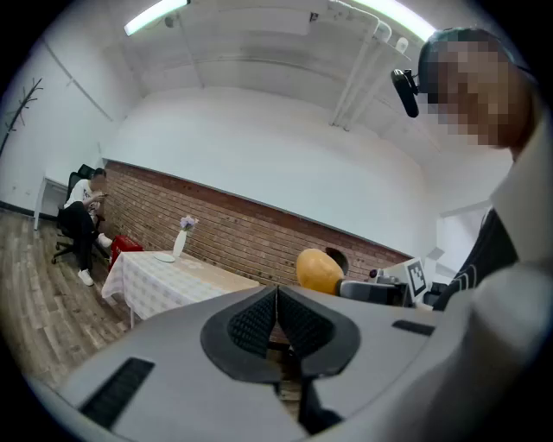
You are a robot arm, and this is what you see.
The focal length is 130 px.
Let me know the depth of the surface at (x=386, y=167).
144.6 centimeters
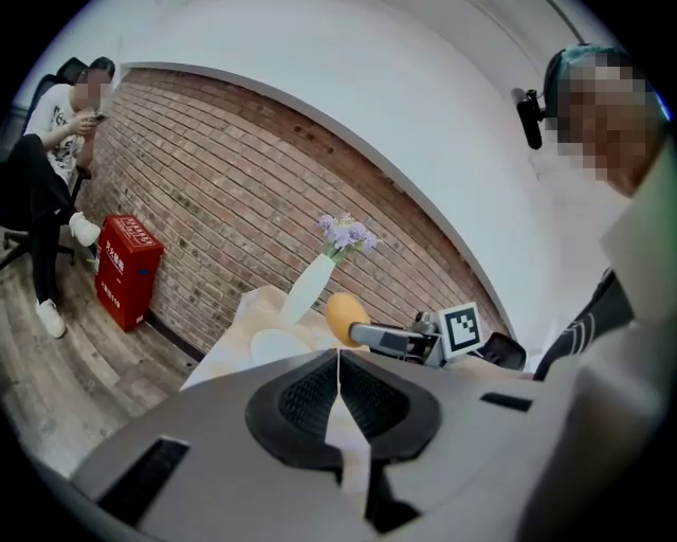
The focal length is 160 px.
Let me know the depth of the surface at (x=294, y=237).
69.9 centimeters
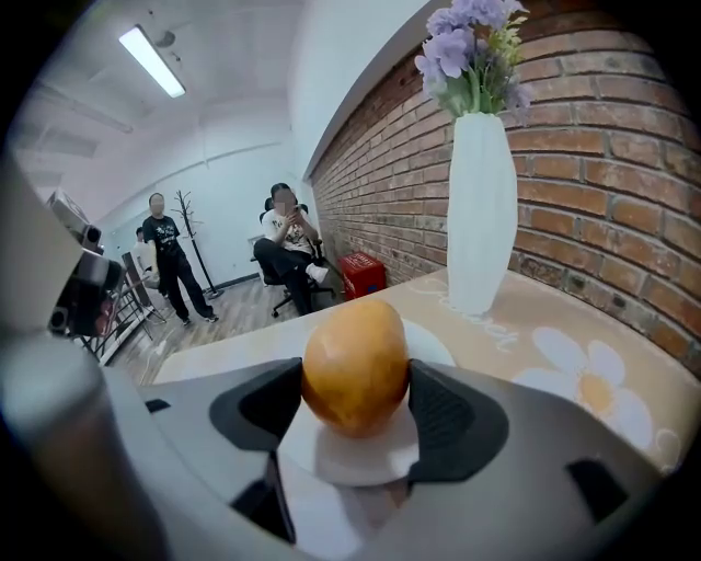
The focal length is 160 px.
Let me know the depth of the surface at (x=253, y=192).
218.2 centimeters
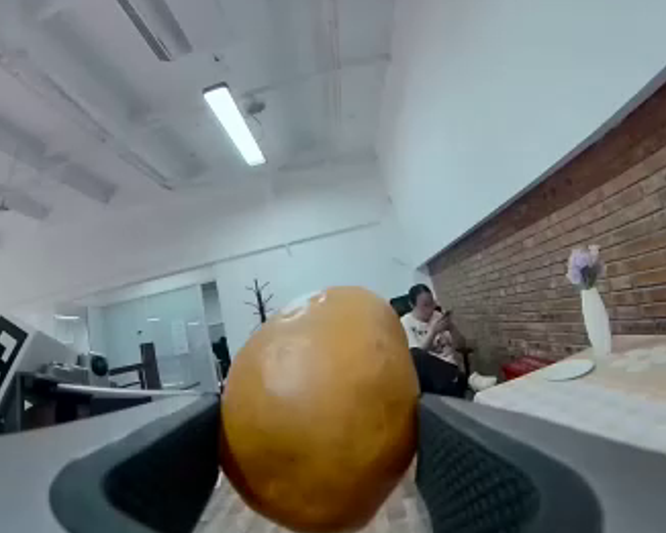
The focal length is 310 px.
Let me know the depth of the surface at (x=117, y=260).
393.2 centimeters
